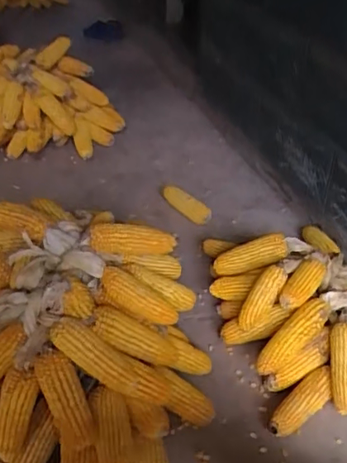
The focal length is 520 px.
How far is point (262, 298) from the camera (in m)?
1.062
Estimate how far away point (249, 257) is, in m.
1.172
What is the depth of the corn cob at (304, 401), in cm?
98.6
